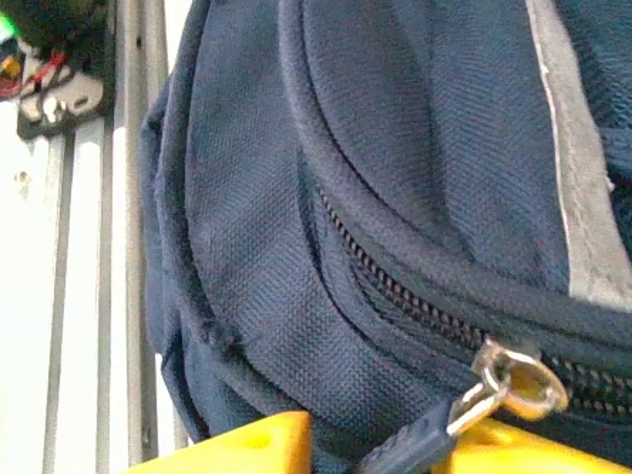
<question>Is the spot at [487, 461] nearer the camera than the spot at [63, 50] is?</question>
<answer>Yes</answer>
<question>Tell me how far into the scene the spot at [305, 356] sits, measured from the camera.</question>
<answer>~10.5 cm</answer>
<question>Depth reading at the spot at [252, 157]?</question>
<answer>~12.4 cm</answer>
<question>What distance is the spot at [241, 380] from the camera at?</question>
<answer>~11.0 cm</answer>
